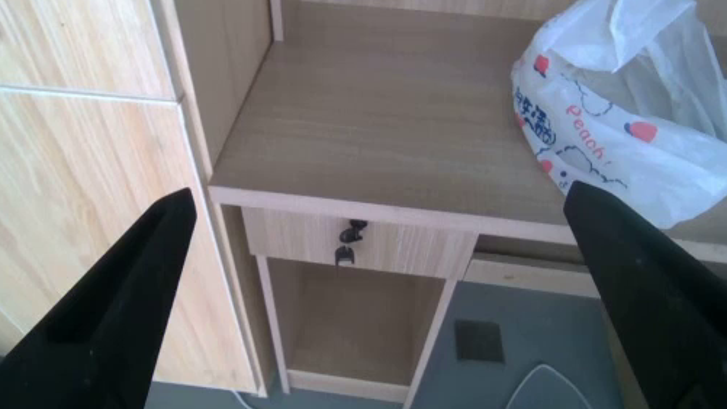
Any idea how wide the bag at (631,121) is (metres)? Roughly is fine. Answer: Roughly 0.23 m.
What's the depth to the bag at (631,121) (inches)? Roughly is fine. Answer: Roughly 18 in.
